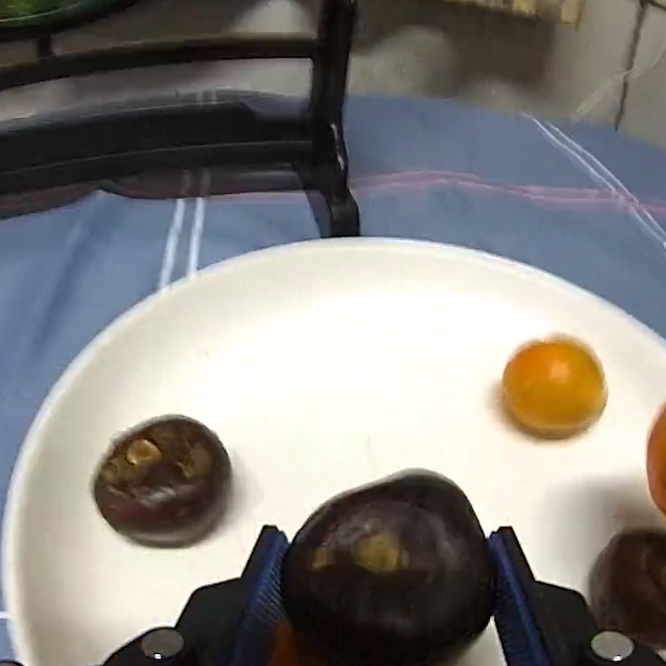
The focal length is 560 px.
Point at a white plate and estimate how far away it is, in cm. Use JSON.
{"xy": [293, 311], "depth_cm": 22.7}
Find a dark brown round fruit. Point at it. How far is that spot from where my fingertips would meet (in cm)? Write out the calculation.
Where the fingertips would meet: pixel (383, 542), depth ≈ 13.1 cm
Dark brown round fruit: pixel (386, 579), depth ≈ 10.2 cm
Forward = object depth - fingertip depth = 10.2 - 13.1 = -2.9 cm
Right of the fingertips ≈ 0.1 cm
Down from the fingertips ≈ 0.0 cm
Straight-line distance = sqrt(forward^2 + right^2 + down^2) = sqrt((-2.9)^2 + 0.1^2 + 0.0^2) = 2.9 cm
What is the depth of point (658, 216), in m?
0.366
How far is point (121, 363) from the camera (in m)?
0.181
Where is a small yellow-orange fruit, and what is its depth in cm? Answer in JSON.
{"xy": [553, 385], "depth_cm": 19.4}
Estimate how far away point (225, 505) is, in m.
0.173
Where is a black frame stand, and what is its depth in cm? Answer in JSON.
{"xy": [67, 129], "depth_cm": 26.6}
